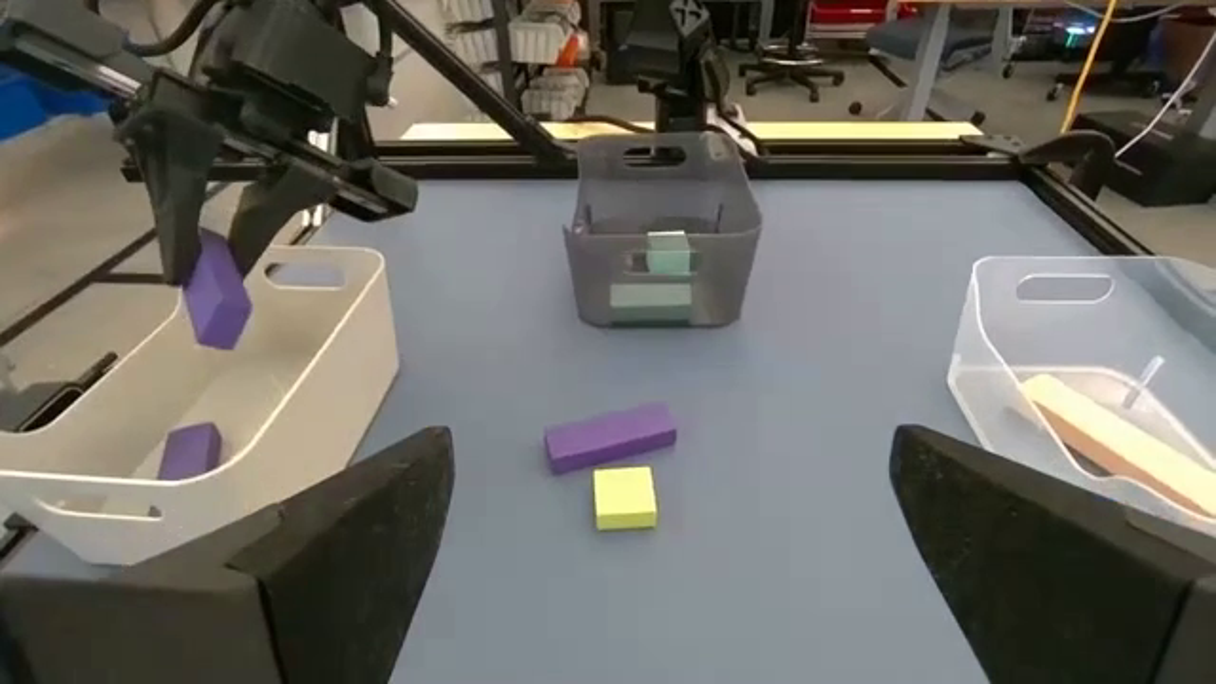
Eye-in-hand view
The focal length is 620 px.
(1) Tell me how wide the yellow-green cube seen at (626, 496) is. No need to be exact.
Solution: ~3 centimetres
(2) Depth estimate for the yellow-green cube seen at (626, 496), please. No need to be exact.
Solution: ~32 centimetres
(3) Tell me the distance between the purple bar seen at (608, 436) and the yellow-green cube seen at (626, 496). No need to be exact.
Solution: ~4 centimetres
